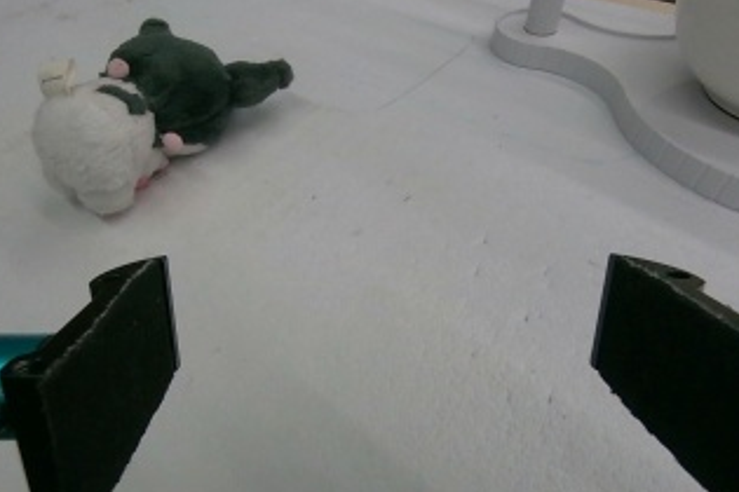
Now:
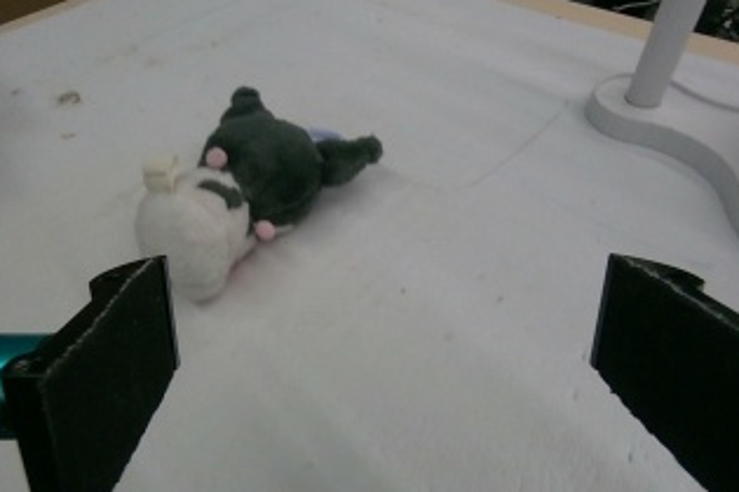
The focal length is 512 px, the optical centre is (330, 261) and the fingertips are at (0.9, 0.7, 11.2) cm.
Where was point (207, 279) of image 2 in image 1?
[111, 186]
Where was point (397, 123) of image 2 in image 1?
[309, 58]
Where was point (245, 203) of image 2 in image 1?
[150, 112]
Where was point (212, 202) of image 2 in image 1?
[112, 105]
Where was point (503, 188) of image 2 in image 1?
[411, 109]
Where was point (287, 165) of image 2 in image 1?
[192, 75]
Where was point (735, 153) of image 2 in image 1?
[621, 69]
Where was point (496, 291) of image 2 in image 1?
[404, 192]
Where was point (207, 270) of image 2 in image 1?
[110, 174]
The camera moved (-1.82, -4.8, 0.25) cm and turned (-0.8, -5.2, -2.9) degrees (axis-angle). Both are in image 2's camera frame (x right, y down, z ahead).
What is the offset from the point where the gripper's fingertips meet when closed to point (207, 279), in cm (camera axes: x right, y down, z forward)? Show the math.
Same point in image 1: (111, 186)
Lens distortion: small
Corrected for the turn = (111, 186) rotated by (0.8, 5.2, 2.9) degrees = (168, 172)
Parallax in y = 172 - 279 = -107 px
Pixels from centre = 172 - 261 = -89 px
Depth = (focal length * move down - pixels from centre * move ahead) / parallax = (512 * (-4.8) - (-89) * 0.25) / (-107) = (-2457.6 - (-22.25)) / (-107) = -2435.35 / (-107) = 22.8 cm
Right of the camera = (x - centre x) * depth / focal length = (207 - 330) * 22.8 / 512 = -5.5 cm
Down from the camera = (y - centre y) * depth / focal length = (279 - 261) * 22.8 / 512 = 0.8 cm
From the fingertips = (right, down, depth) - fingertips = (-5.5, 0.8, 22.8) - (0.9, 0.7, 11.2) = (-6.4, 0.1, 11.6) cm
Between the fingers? no
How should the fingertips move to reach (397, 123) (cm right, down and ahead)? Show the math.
Same point in image 1: (309, 58)
Lens distortion: small
Corrected for the turn = (309, 58) rotated by (0.8, 5.2, 2.9) degrees = (366, 50)
Parallax in y = 50 - 123 = -73 px
Pixels from centre = 50 - 261 = -211 px
Depth = (focal length * move down - pixels from centre * move ahead) / parallax = (512 * (-4.8) - (-211) * 0.25) / (-73) = (-2457.6 - (-52.75)) / (-73) = -2404.85 / (-73) = 32.9 cm
Right of the camera = (x - centre x) * depth / focal length = (397 - 330) * 32.9 / 512 = 4.3 cm
Down from the camera = (y - centre y) * depth / focal length = (123 - 261) * 32.9 / 512 = -8.9 cm
From the fingertips = (right, down, depth) - fingertips = (4.3, -8.9, 32.9) - (0.9, 0.7, 11.2) = (3.4, -9.6, 21.7) cm
Between the fingers? no
